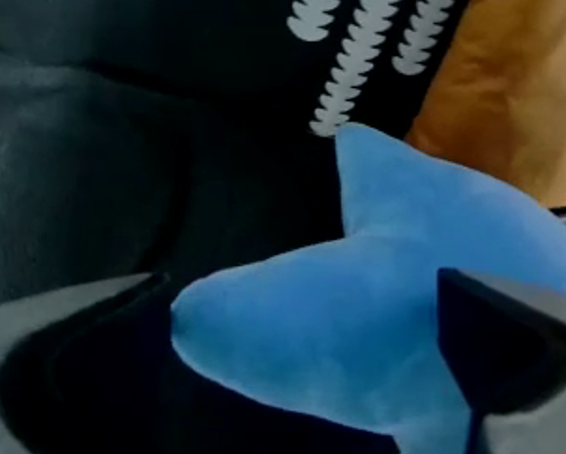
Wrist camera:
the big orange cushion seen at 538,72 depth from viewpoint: 7.1 inches.
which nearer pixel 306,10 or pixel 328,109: Pixel 306,10.
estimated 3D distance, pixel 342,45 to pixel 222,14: 5.4 inches.
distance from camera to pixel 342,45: 10.4 inches.
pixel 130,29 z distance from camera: 9.3 inches.
